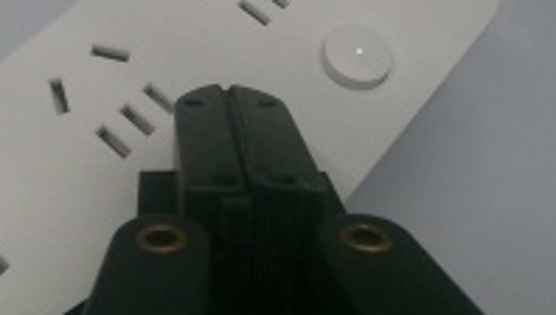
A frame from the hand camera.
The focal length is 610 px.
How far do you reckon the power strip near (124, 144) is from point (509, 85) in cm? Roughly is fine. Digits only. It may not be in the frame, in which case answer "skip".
11
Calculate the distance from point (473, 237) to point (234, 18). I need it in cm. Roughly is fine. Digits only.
8
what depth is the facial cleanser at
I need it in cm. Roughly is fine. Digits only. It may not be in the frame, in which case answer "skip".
skip
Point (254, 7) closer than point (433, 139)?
yes
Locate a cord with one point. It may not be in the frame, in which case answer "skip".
skip
